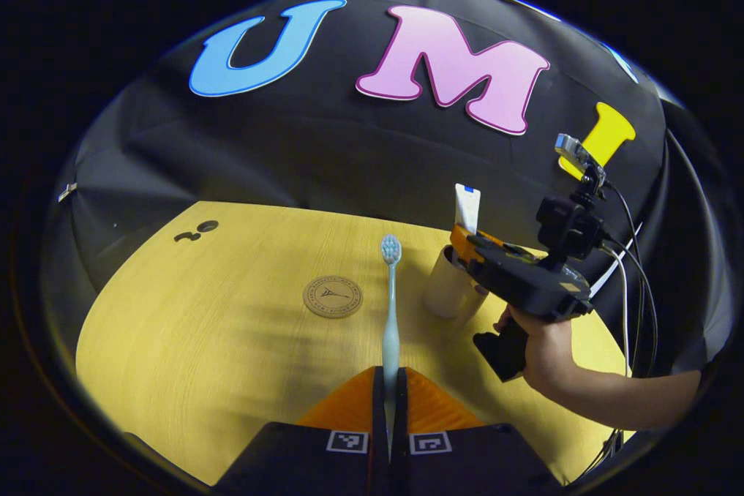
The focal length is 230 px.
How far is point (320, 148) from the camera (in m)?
0.40
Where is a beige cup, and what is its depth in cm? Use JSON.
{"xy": [445, 284], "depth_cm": 31.9}
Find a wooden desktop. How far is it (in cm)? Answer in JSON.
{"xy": [219, 343], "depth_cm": 21.8}
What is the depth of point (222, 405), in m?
0.16
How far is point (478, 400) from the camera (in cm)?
23.6
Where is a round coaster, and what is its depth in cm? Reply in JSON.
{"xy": [332, 296], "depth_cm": 33.8}
